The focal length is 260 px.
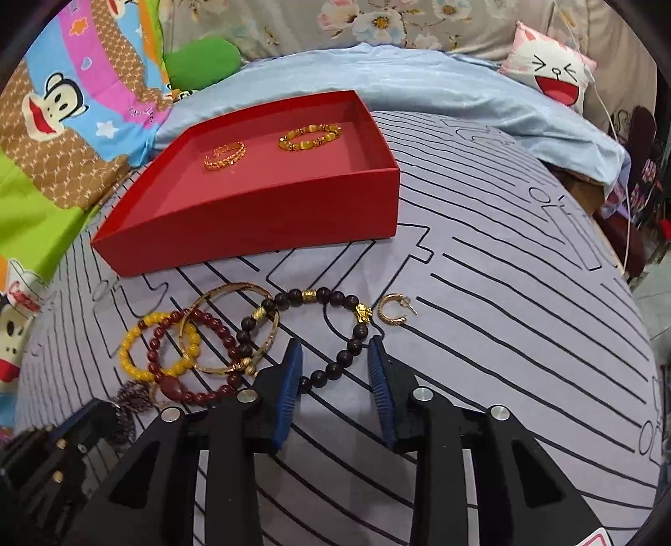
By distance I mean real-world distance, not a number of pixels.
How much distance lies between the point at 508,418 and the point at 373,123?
0.688ft

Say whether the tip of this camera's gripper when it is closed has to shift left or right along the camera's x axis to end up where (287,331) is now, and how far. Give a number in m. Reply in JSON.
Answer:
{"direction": "left", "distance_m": 0.028}

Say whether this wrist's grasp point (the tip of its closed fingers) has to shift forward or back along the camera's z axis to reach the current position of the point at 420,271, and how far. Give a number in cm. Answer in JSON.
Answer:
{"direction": "forward", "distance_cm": 2.1}

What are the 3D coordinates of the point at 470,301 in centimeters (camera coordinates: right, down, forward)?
(7.6, 1.1, 13.4)

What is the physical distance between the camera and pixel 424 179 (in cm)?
20.7

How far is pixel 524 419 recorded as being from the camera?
0.091 meters

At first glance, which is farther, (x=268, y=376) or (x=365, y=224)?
(x=365, y=224)

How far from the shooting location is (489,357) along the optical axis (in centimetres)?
11.4

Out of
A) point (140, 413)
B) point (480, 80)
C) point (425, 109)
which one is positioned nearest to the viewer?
point (140, 413)

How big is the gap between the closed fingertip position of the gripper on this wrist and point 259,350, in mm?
42

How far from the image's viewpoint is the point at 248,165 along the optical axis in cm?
25.8

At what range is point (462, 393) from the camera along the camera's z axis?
0.107 m

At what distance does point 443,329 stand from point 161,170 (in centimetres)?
32.4

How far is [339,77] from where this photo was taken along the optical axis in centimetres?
40.8

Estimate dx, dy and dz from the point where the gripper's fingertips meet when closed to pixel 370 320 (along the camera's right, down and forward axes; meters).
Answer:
(0.017, -0.017, 0.006)

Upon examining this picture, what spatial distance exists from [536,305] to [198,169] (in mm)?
372

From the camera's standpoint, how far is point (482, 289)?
5.41 inches

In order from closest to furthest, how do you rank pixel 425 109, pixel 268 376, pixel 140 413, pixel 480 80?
pixel 268 376 < pixel 140 413 < pixel 425 109 < pixel 480 80

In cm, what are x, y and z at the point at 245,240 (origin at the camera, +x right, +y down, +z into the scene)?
(-5.9, -2.7, 15.9)

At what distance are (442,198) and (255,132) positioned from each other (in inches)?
10.51

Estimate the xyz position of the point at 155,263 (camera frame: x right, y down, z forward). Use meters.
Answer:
(-0.141, -0.015, 0.167)

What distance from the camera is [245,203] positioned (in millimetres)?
135

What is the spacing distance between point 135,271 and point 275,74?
690mm

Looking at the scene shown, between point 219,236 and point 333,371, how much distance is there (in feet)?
0.354

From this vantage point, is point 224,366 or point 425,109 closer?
point 224,366

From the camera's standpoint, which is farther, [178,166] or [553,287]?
[178,166]

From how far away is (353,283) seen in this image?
15.1 centimetres
